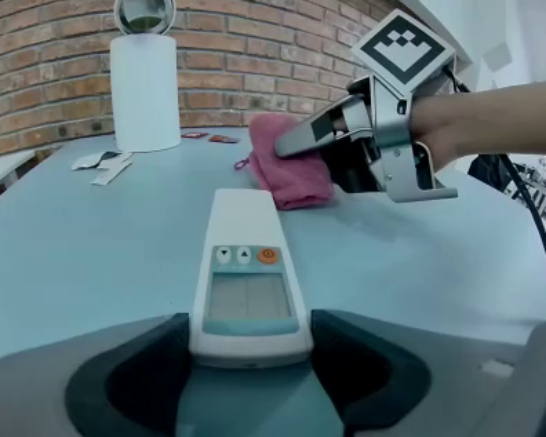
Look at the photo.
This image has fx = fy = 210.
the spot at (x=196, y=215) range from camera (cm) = 19
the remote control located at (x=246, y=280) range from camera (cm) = 11
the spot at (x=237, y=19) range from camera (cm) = 47
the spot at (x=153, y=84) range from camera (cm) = 29
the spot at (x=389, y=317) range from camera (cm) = 12
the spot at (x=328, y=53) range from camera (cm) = 65
